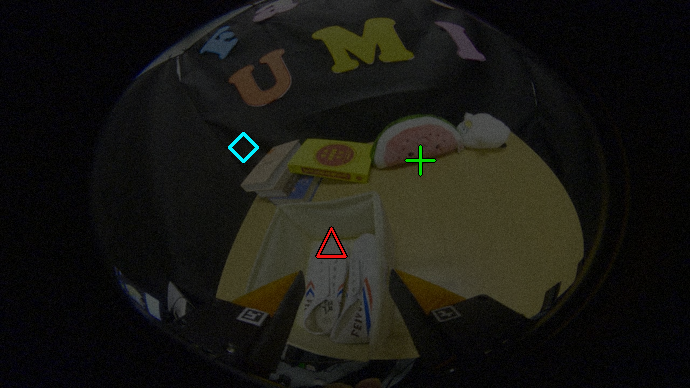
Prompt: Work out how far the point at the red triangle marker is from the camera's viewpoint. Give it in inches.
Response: ~13.8 inches

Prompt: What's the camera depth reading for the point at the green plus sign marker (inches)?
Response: ~20.0 inches

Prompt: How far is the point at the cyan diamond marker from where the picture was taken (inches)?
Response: ~31.4 inches

